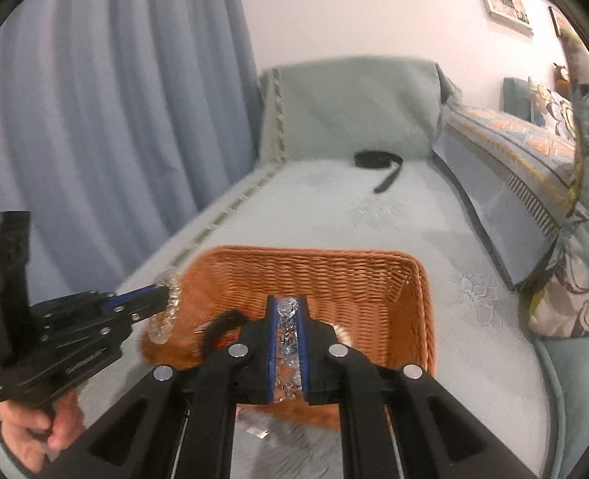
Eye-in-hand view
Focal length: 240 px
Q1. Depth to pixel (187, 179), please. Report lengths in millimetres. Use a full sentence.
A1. In camera coordinates, pixel (187, 179) has a depth of 722 millimetres.

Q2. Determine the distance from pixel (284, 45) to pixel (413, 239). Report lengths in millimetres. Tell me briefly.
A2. Straight-line distance, pixel (284, 45) to pixel (413, 239): 1093 millimetres.

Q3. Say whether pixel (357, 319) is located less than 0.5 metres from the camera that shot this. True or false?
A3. true

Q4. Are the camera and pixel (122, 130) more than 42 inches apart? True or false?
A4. false

